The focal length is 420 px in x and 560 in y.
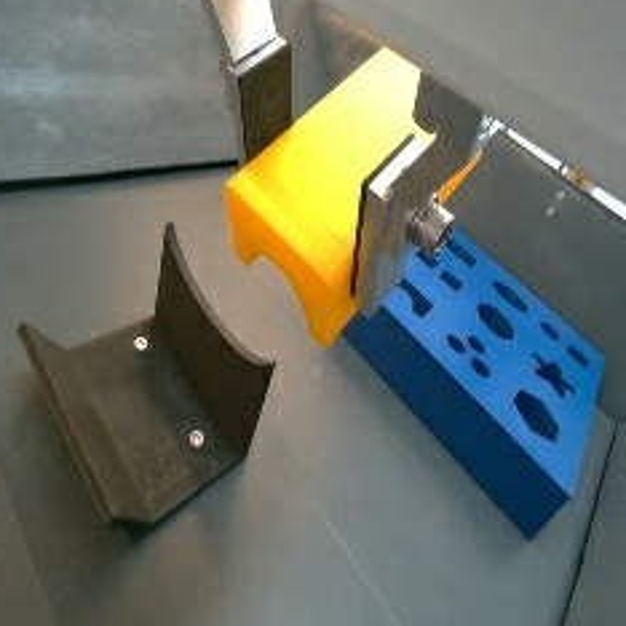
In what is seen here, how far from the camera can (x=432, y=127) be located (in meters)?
0.100

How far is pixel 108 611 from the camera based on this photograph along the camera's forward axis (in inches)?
8.46

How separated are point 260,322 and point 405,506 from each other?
17.4cm

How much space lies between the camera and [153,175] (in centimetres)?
47.5

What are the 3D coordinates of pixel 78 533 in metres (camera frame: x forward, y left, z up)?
(0.231, 0.133, -0.094)

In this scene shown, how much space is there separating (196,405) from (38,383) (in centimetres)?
10.6

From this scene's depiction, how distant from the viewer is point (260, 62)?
13.9 centimetres

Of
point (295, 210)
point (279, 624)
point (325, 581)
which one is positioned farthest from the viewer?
point (325, 581)

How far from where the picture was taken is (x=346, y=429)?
1.156 feet

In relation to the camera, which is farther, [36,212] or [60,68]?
[60,68]

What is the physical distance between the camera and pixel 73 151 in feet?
1.334

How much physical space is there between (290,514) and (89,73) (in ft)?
1.288

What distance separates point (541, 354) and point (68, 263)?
461mm

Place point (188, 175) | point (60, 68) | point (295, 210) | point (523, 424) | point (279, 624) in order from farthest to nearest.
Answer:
point (188, 175) → point (60, 68) → point (523, 424) → point (279, 624) → point (295, 210)

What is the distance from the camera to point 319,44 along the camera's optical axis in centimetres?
70.3

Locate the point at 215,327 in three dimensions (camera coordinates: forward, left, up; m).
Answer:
(0.283, 0.067, -0.008)

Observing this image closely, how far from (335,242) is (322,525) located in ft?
0.678

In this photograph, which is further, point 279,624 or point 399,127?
point 279,624

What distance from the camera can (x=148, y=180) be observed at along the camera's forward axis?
1.526 feet

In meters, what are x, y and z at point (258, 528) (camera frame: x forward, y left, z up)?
(0.273, 0.036, -0.106)

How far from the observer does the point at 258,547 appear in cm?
26.5

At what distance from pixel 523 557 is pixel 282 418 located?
8.29 inches

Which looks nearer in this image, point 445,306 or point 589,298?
point 445,306
